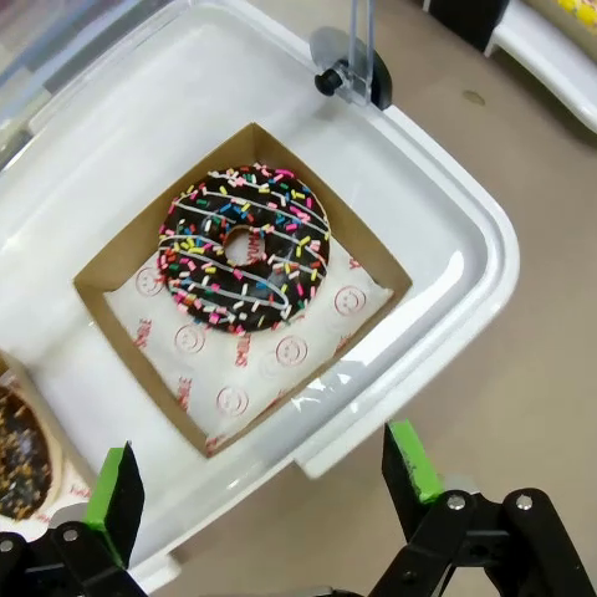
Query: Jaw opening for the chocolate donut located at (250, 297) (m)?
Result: 0.089 m
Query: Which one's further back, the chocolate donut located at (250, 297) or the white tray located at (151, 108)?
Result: the white tray
